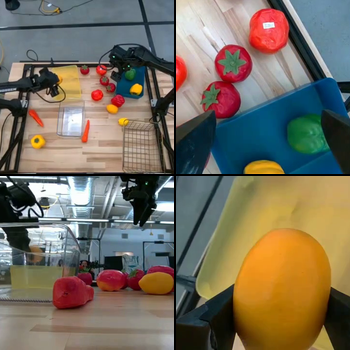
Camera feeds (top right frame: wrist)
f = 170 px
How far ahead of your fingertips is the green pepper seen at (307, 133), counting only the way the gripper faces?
14.7cm.
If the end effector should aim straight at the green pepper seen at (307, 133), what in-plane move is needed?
Right: 8.3cm; down: 11.8cm.
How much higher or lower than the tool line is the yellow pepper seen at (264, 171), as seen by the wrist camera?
Down: 18.2cm.
